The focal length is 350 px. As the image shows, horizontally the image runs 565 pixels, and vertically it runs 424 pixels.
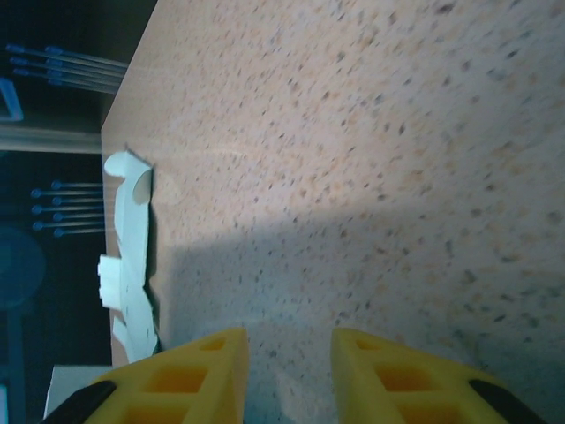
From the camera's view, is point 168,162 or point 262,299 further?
point 168,162

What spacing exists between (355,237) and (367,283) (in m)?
0.016

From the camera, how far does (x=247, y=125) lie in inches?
7.38

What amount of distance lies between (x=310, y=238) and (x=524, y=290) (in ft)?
0.263

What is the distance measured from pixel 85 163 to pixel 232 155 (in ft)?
2.537

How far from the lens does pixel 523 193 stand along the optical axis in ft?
0.255

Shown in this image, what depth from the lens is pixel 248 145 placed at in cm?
18.7

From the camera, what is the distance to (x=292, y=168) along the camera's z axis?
0.154 m

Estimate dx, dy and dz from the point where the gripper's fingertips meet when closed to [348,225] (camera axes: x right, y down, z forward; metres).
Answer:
(0.022, -0.031, 0.033)

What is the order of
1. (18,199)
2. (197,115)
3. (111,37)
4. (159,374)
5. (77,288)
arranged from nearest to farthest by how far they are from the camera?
(159,374) → (197,115) → (111,37) → (18,199) → (77,288)

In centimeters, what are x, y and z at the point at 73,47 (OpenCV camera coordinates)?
(-25.5, -20.4, 41.5)

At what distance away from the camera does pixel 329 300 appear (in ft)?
0.447

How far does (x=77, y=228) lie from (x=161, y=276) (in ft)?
1.927

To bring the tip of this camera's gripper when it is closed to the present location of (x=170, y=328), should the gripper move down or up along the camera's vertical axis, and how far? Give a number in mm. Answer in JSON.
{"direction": "down", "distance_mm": 75}

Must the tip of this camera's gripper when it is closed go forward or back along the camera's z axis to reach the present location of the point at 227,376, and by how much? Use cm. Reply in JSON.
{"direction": "back", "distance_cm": 2.6}

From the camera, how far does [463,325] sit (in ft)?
0.298

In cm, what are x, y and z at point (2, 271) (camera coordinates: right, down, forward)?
(-60.6, 12.1, 73.6)

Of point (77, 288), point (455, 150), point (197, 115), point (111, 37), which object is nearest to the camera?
point (455, 150)

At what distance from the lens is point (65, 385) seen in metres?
0.247

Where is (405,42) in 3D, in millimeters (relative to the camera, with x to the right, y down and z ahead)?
(36, -51, 102)

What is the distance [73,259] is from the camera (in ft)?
2.659

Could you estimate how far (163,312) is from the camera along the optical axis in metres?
0.356

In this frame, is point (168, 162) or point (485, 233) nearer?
point (485, 233)

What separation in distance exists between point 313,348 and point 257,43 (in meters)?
0.149

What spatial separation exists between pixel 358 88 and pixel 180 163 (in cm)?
20.3

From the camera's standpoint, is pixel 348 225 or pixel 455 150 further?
pixel 348 225

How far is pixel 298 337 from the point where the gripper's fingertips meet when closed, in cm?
6.5
